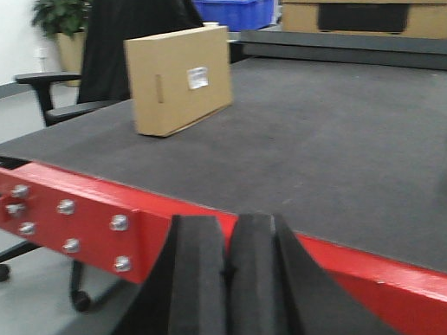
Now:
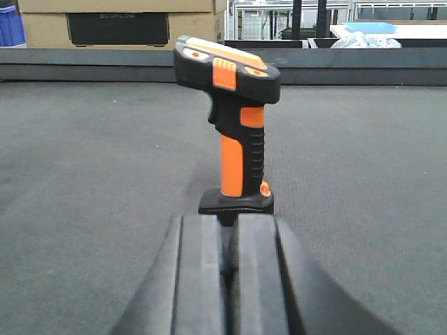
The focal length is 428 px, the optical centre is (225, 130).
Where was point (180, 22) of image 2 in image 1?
[420, 13]
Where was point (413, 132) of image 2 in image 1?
out of view
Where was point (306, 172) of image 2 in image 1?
out of view
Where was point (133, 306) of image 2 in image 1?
on the gripper
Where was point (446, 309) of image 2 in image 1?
out of view
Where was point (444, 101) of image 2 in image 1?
out of view
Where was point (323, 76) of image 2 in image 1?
out of view
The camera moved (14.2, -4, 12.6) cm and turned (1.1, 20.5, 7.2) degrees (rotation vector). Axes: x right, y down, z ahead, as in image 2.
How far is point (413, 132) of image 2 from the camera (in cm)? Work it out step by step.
Match in image 1: out of view, so can't triangulate
Estimated depth ≈ 68.0 cm
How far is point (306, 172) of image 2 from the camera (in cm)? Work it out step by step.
Match in image 1: out of view, so can't triangulate
Estimated depth ≈ 54.8 cm
